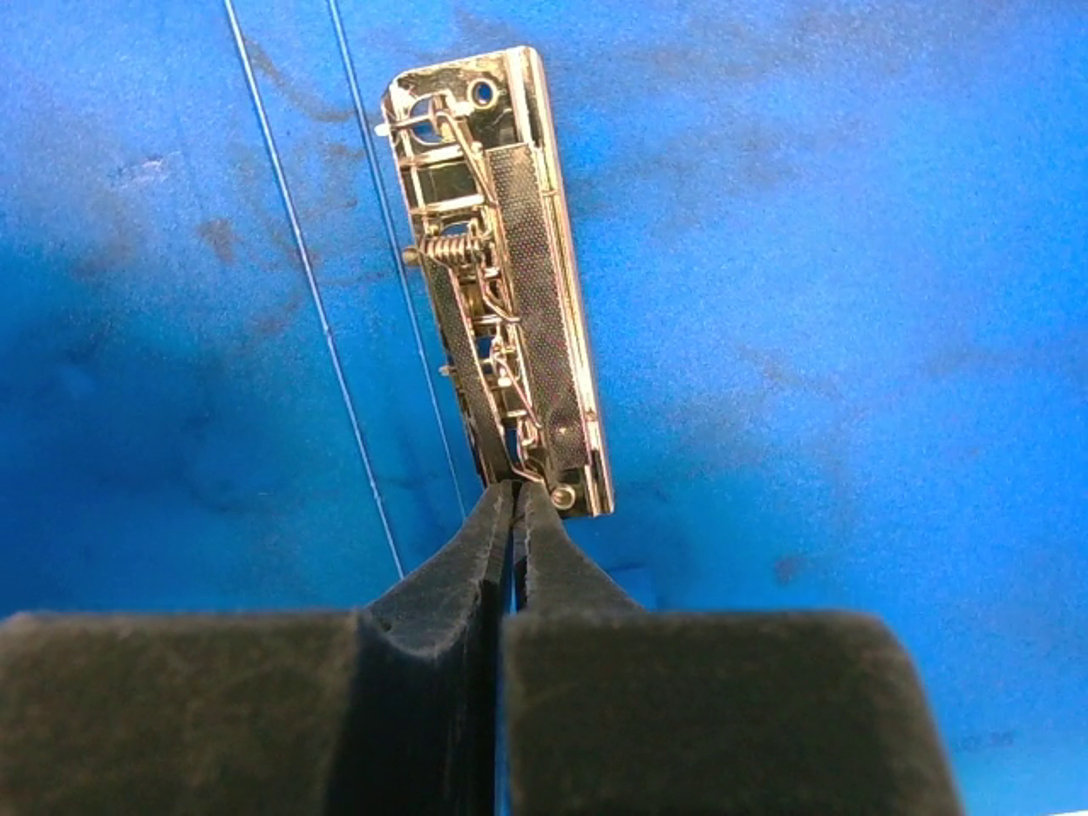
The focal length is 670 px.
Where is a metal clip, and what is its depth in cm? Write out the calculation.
Location: (470, 131)
Opposite edges: (432, 303), (576, 277)
Span in the image = √((576 − 432)² + (303 − 277)²) = 146 px
Actual span ≈ 2.9 cm
Depth = focal length × actual span ÷ span in the image = 670 × 2.9 ÷ 146 = 13.3 cm
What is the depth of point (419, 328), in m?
0.142
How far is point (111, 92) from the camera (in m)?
0.123
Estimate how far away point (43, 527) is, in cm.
15.3
